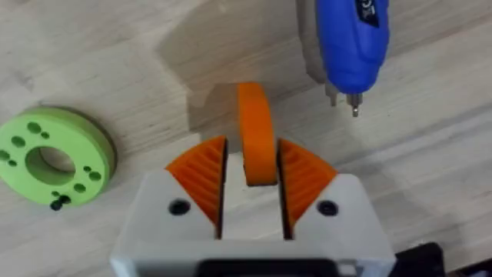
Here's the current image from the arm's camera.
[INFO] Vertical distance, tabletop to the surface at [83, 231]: 0 inches
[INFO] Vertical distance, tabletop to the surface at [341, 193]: 6 inches
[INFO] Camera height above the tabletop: 9 inches
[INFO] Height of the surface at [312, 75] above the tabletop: 0 inches
